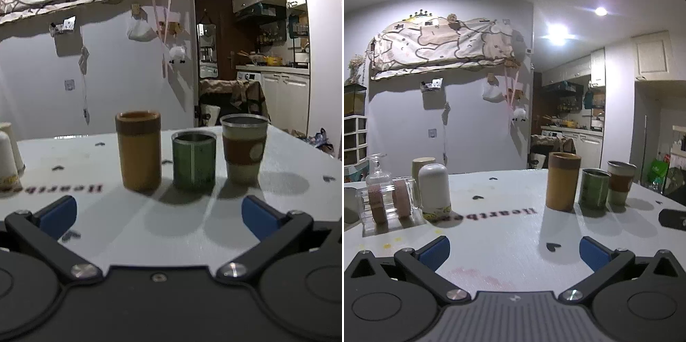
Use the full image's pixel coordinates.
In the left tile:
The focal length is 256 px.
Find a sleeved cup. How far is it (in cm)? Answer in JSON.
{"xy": [244, 148], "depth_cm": 38.5}
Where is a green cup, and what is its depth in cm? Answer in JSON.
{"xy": [194, 159], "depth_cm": 38.3}
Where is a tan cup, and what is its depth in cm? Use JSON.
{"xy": [139, 152], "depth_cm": 39.4}
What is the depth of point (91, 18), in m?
1.205
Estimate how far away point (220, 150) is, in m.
0.578
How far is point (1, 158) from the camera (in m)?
0.404
